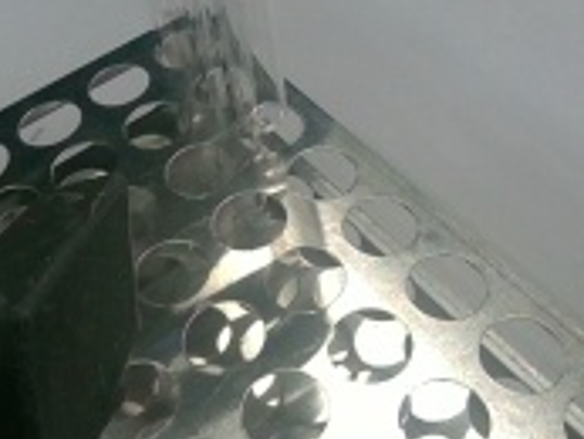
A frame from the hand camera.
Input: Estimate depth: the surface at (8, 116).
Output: Estimated at 0.219 metres.
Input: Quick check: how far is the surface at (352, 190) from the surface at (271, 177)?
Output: They're about 0.022 metres apart.
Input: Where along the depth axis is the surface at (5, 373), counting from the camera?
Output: The camera is 0.071 metres from the surface at (5, 373).
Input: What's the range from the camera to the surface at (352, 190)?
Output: About 0.188 metres.
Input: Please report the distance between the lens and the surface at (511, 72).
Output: Its depth is about 0.313 metres.
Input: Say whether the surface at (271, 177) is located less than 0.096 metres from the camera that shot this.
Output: Nope
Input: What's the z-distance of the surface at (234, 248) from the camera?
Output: 0.180 metres from the camera.
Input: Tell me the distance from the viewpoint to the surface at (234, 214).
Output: It's about 0.187 metres away.
